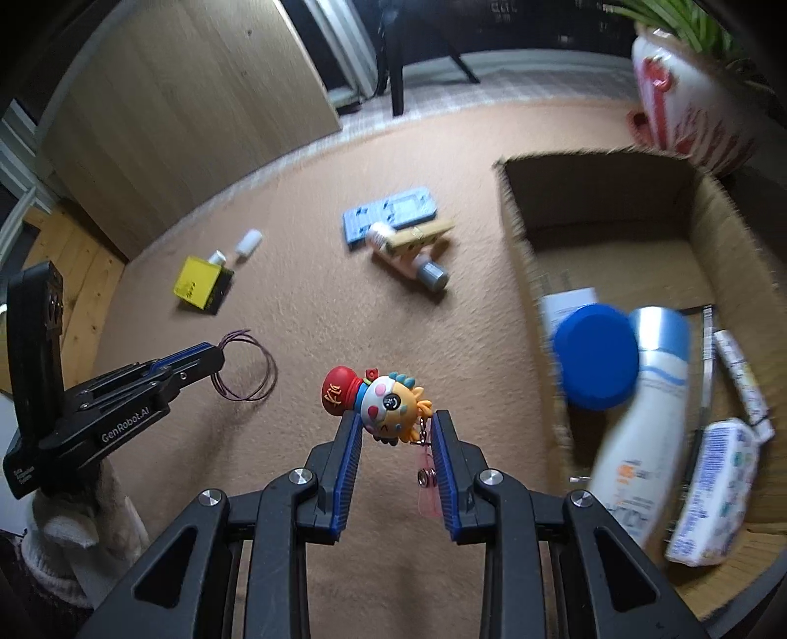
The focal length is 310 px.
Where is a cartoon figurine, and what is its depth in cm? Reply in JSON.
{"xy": [389, 404], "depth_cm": 12.2}
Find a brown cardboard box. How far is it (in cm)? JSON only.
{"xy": [640, 227], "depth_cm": 16.7}
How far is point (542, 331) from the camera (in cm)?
11.3
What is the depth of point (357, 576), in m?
0.152
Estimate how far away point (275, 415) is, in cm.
21.3
